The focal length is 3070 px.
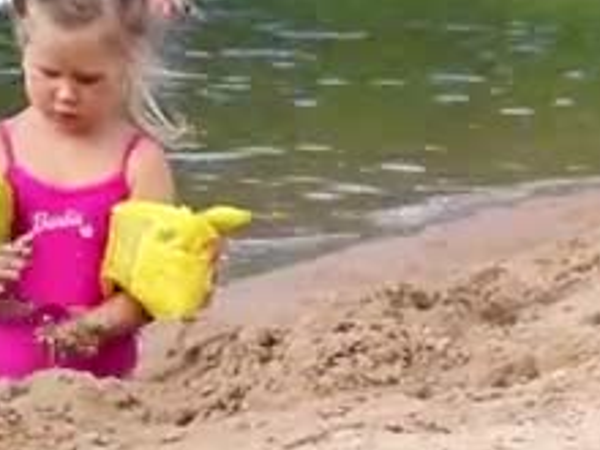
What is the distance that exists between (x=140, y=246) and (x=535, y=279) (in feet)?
7.88

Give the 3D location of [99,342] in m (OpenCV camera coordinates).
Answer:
(-0.39, 0.23, 5.93)

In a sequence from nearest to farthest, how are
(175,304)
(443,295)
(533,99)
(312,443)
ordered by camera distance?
(312,443)
(175,304)
(443,295)
(533,99)

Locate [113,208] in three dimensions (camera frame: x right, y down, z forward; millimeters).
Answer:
(-359, -31, 5905)

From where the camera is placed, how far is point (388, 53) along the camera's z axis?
1732 centimetres

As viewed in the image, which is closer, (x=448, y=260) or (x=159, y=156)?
(x=159, y=156)

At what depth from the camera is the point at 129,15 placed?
5689mm

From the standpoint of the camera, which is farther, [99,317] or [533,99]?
[533,99]

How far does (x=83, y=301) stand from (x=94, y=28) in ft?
1.94

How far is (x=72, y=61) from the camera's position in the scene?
18.9 ft

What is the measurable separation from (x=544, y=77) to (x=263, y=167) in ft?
14.6

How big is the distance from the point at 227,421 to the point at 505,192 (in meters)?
6.10

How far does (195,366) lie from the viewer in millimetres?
6349

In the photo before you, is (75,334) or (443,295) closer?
(75,334)

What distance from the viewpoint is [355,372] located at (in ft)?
20.4

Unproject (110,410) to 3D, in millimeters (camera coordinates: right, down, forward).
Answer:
(-348, 341, 5654)

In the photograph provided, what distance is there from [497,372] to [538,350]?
0.20 metres

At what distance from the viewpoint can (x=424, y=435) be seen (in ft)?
16.1

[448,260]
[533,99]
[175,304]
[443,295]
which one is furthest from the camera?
[533,99]

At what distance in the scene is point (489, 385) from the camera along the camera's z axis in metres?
5.90

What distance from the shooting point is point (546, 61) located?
17058 mm

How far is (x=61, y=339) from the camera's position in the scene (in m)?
5.94

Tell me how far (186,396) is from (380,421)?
76 cm
